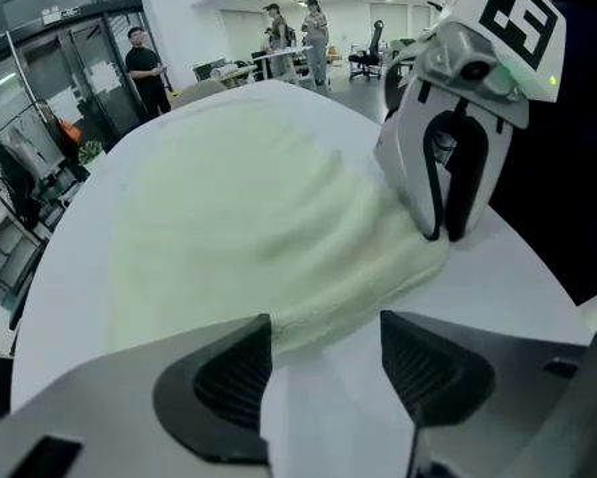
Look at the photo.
Q: Where along the depth axis is the surface at (375,334), counting from the camera? Reply in plain English.
A: Approximately 11.7 centimetres.
Q: The surface at (213,287) — depth? Reply in plain English.
A: About 15.9 centimetres.
Q: Give me the difference in range between the surface at (299,228) and the surface at (281,359), the first being farther. Reply in plain English.
A: I'd say 5.7 centimetres.
Q: The surface at (359,236) and the surface at (498,166): distance? Reply in plain English.
A: It comes to 12.3 centimetres.
Q: How far apart, point to point, are the surface at (375,334) and the surface at (299,228)? Reply in plain English.
A: Roughly 10.4 centimetres.
Q: Estimate the extra distance from the camera to the surface at (481,250) compared with the surface at (498,166). Reply in plain English.
A: Approximately 3.0 centimetres.
